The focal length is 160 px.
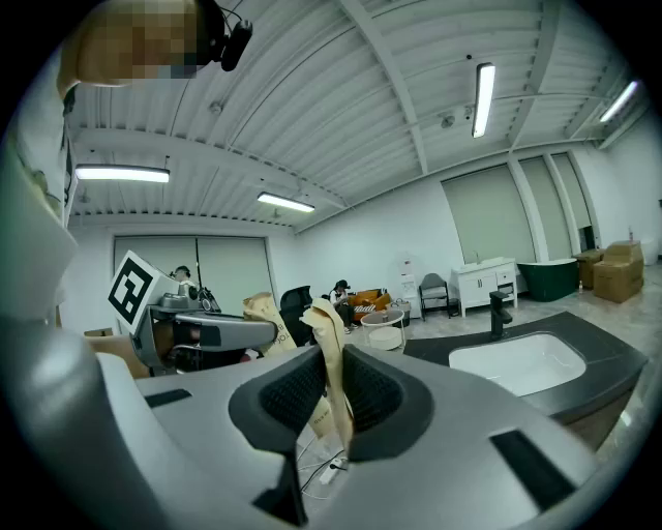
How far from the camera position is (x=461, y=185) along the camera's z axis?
8.368 ft

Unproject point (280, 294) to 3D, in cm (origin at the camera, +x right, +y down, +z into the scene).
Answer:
(-150.1, 73.7, 427.5)

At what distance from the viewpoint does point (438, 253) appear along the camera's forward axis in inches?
114.82

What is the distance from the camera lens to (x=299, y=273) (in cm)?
485.9

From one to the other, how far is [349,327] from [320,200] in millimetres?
3083

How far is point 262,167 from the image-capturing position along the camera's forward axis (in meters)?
2.023

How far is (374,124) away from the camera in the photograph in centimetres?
169.1

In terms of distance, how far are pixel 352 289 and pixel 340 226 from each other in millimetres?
1736

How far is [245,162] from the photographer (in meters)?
1.801

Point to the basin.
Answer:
(522, 362)

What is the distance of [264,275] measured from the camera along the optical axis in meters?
4.145

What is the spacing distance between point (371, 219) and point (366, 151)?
1.700 metres

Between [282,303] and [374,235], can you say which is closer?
[282,303]

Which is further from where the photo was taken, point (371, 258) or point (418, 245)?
point (371, 258)

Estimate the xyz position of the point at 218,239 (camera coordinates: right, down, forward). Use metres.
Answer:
(-2.816, -0.704, 3.307)

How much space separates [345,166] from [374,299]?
9.116ft

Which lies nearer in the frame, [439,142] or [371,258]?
[439,142]

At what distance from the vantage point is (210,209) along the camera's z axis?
2.705 metres
